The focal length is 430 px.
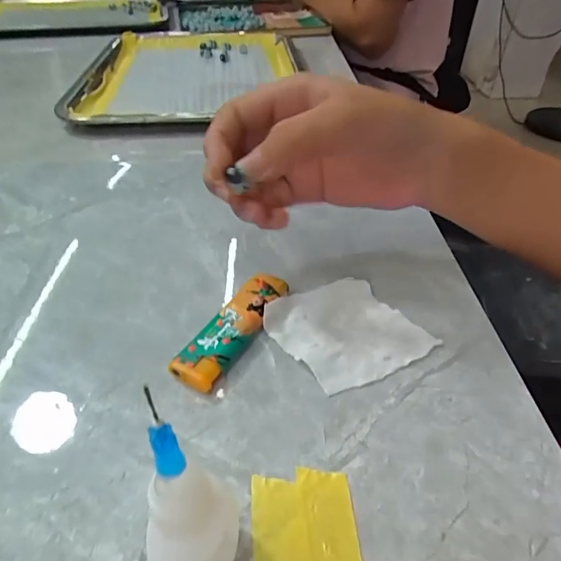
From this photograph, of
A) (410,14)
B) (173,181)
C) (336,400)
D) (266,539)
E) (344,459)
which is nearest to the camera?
(266,539)

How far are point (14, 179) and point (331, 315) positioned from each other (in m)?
0.283

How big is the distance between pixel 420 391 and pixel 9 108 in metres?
0.482

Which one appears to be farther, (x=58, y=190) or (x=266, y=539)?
(x=58, y=190)

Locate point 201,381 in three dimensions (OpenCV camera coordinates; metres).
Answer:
(-0.036, 0.045, 0.196)

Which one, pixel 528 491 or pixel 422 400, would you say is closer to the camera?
pixel 528 491

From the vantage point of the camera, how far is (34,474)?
16.9 centimetres

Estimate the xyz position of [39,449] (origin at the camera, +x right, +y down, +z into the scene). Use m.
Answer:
(-0.098, 0.069, 0.177)

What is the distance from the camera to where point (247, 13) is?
2.622ft

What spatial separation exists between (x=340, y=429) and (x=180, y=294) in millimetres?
119

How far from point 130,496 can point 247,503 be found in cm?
4.4

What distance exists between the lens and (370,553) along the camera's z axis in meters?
0.151

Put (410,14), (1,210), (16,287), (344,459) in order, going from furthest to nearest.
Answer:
(410,14) → (1,210) → (16,287) → (344,459)

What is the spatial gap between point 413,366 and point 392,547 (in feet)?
0.272

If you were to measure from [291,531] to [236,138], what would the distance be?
171 millimetres

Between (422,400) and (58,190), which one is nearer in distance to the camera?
(422,400)

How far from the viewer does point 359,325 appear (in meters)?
0.230

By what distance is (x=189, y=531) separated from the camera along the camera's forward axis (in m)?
0.110

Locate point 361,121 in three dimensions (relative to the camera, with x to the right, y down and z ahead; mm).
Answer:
(35, -69, 188)

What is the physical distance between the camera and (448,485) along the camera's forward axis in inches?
6.62

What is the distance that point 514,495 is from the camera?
0.546 ft

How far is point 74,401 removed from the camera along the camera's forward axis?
0.195 m

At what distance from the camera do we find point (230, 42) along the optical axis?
2.127 ft
